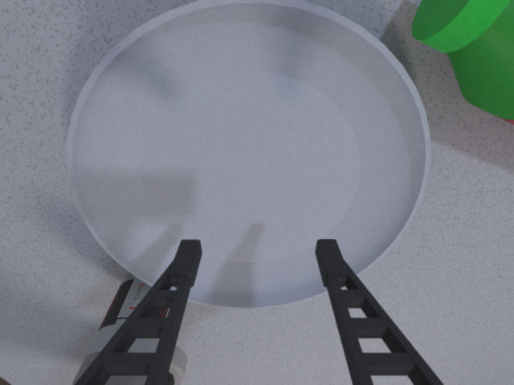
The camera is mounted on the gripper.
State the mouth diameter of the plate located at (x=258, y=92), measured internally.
19 cm

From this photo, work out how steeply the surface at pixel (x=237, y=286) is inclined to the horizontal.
38 deg

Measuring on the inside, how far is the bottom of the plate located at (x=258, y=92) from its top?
2 cm

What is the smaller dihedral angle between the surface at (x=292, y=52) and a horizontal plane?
30 deg

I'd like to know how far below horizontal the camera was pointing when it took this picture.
57 deg

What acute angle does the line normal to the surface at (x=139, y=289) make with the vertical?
90 deg

